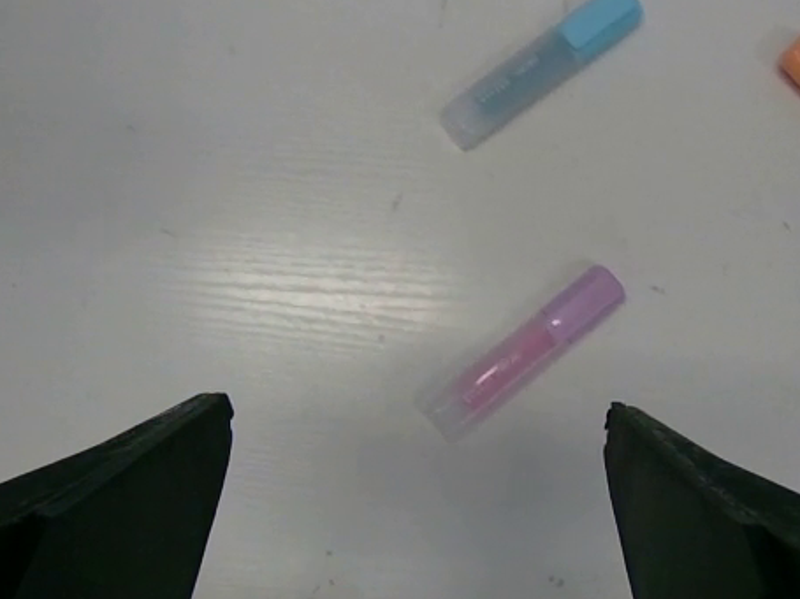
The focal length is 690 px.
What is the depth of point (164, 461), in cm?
11.6
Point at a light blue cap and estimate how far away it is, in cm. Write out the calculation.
Location: (595, 25)
Endpoints: (587, 0), (617, 41)
Apparent size = sqrt((617 - 587)^2 + (41 - 0)^2) = 51 px
True size: about 2.5 cm
Distance from the camera = focal length * true size / apparent size = 690 * 2.5 / 51 = 33.8 cm
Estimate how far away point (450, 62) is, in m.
0.356
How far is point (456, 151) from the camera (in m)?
0.356
